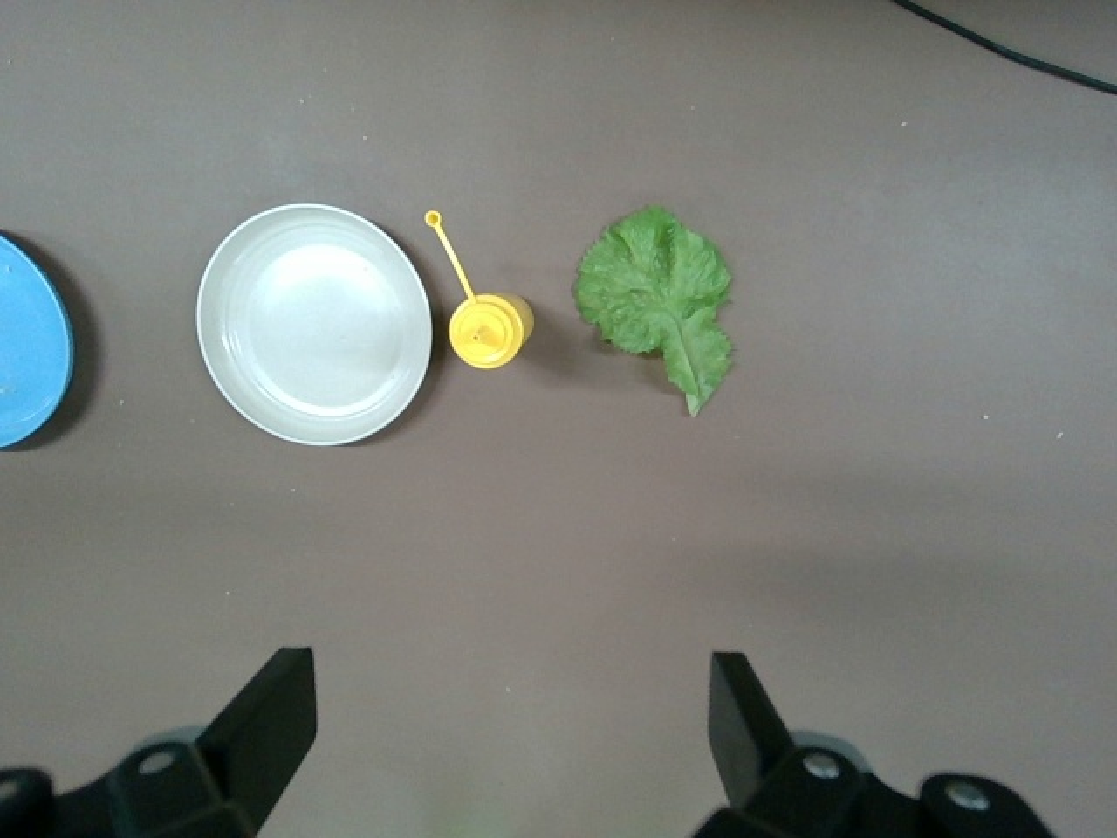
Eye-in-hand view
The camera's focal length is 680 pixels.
(1) How wide should I open the fingers to get around the leaf at x=653, y=280, in centimeters? Digits only.
Solution: 14.2
(2) Estimate, in the real 3D scene, the distance from the blue plate at x=37, y=341 to the leaf at x=653, y=280. (in centimeters) Digits only.
Solution: 53.0
